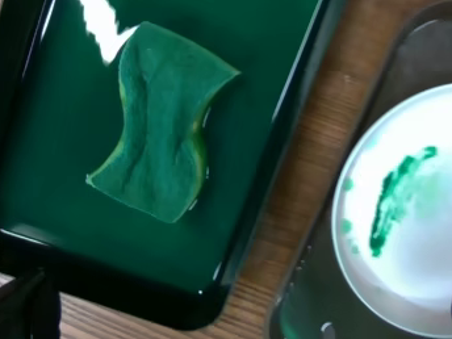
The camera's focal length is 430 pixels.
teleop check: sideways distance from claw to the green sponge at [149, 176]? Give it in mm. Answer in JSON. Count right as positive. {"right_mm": -68}
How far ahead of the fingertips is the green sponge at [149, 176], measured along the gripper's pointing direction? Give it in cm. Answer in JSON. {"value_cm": 16.3}
